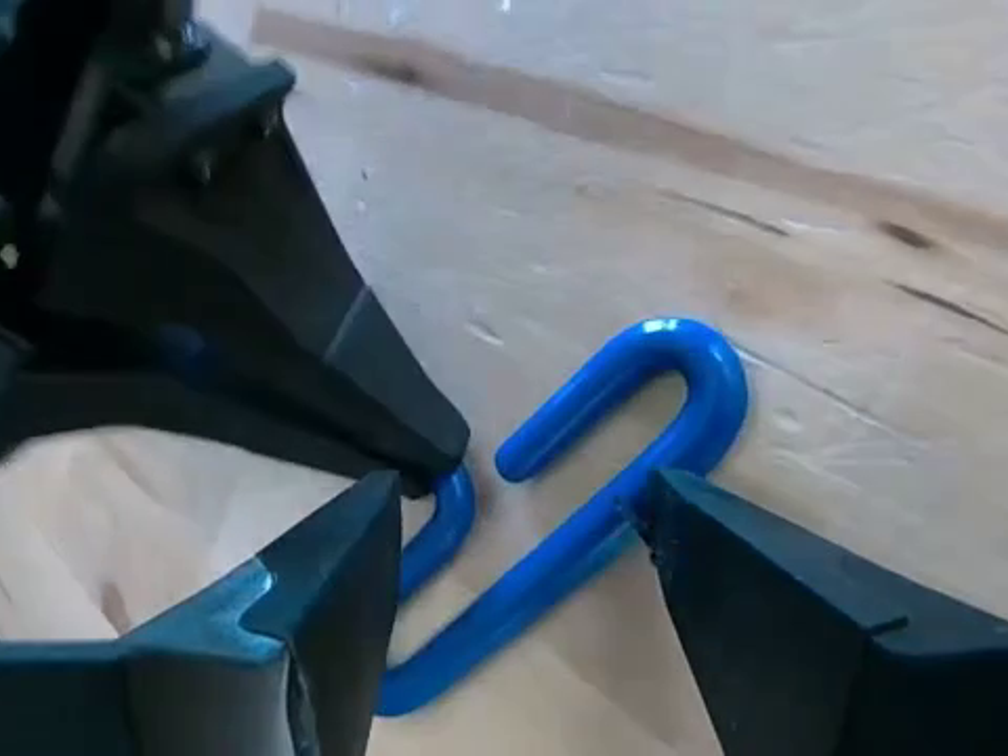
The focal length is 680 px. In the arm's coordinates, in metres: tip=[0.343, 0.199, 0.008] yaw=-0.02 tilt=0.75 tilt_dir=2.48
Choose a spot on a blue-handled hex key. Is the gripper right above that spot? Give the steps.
Blue-handled hex key: at (666, 345)
Where the gripper would land: (585, 485)
Error right in the image ≈ 0.017 m
Error up in the image ≈ 0.024 m
Image right, in the arm's axes = (cos(yaw), sin(yaw)) = (cos(-0.02), sin(-0.02)) = (1.000, -0.020)
Image up, in the arm's axes = (-sin(yaw), cos(yaw)) = (0.020, 1.000)
Move = error right · image right + error up · image up = 0.017 · (1.000, -0.020) + 0.024 · (0.020, 1.000) = (0.017, 0.024) m
Target = tip + move = (0.343, 0.199) + (0.017, 0.024) = (0.360, 0.223) m
Length of the move = √(0.017² + 0.024²) = 0.029 m
Lined up (within 0.02 m)? 0.029 ≥ 0.02, so no
